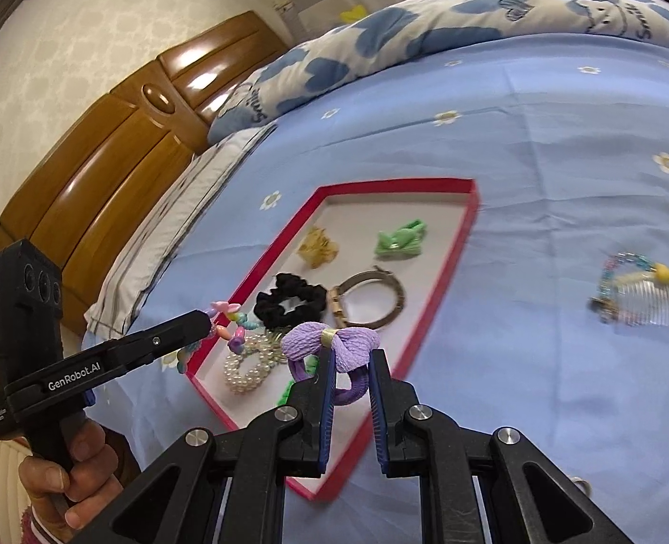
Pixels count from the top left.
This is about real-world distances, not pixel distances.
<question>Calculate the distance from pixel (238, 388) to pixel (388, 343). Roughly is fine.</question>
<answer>Approximately 6 inches.</answer>
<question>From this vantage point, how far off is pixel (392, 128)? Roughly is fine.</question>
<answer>17 inches, roughly.</answer>
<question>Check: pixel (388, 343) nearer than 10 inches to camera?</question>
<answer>Yes.</answer>
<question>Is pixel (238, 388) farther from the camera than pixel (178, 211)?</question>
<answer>No.</answer>
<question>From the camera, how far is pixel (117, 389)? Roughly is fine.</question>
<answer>It's about 15 inches away.</answer>
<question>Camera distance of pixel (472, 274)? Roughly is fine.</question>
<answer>Approximately 8 inches.</answer>
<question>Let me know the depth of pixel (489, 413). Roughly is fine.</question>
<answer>Estimated at 6 inches.</answer>
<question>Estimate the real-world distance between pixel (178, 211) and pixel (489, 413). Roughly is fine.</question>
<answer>Best guess: 29 inches.</answer>
